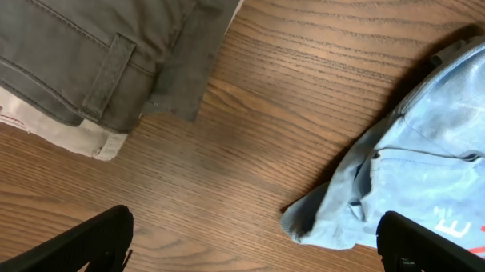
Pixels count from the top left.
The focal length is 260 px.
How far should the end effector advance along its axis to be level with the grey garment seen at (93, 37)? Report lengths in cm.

6.6 cm

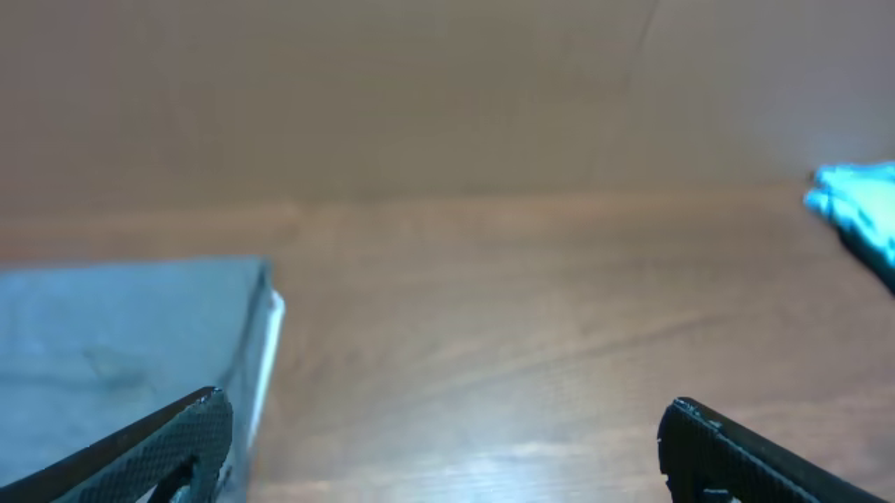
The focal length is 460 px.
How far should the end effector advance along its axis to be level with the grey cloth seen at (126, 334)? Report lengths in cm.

24.3 cm

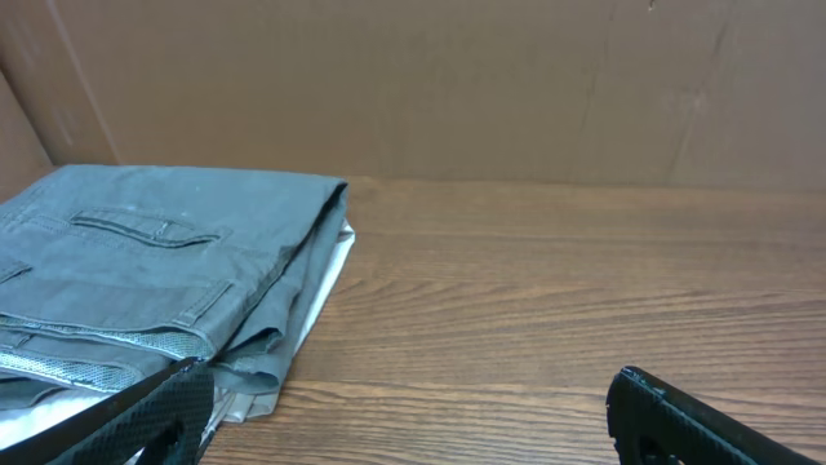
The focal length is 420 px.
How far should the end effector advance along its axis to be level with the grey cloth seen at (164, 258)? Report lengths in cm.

19.5 cm

